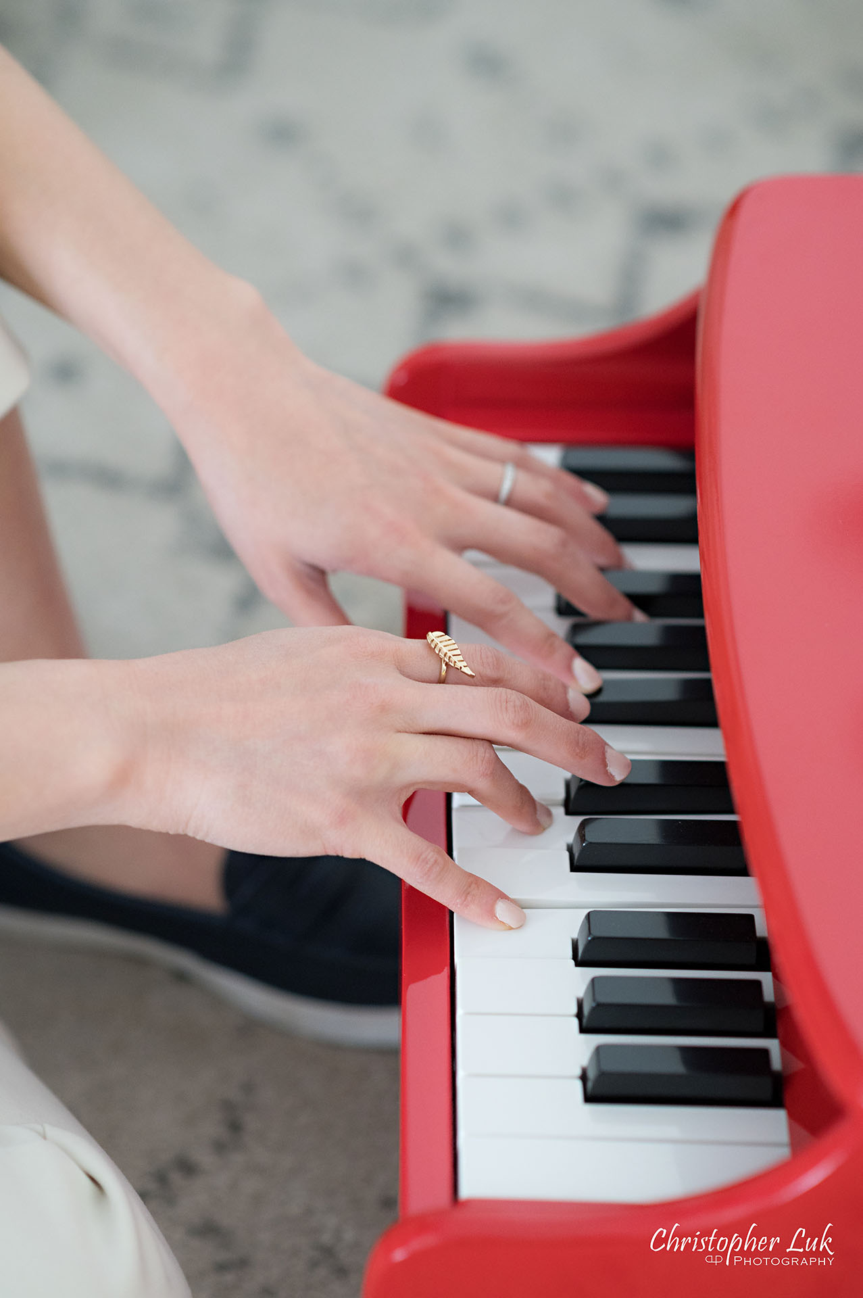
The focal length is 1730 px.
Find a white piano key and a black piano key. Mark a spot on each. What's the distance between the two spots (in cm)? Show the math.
White piano key: pixel (601, 1167), depth ≈ 53.9 cm
Black piano key: pixel (680, 1075), depth ≈ 54.9 cm
Gap in the image plane ≈ 3.7 cm
Depth gap = 54.9 − 53.9 = 1.0 cm
Distance = √(gap in the image plane² + depth gap²) = √(3.7² + 1.0²) = 3.8 cm
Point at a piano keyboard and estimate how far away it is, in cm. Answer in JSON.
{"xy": [620, 908], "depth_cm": 58.6}
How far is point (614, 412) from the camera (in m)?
0.760
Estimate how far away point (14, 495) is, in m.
0.738
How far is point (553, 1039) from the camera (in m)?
0.562
